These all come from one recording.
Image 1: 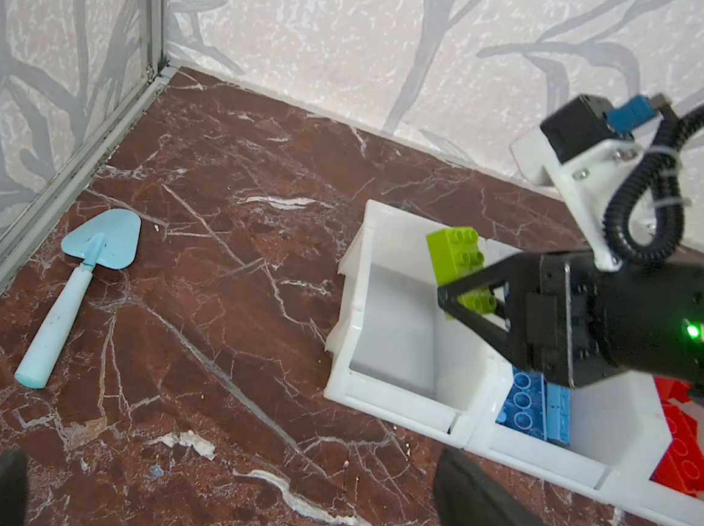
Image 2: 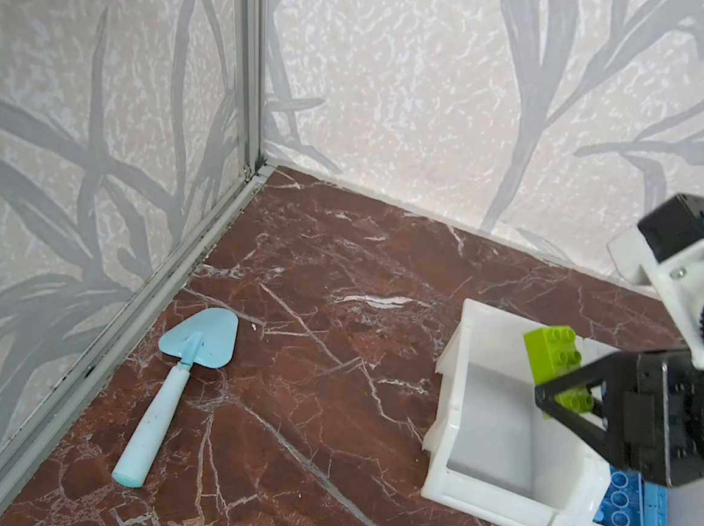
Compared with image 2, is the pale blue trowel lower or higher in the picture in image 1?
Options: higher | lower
higher
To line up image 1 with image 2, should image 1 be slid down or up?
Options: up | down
down
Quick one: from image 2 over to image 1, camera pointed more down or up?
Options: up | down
down
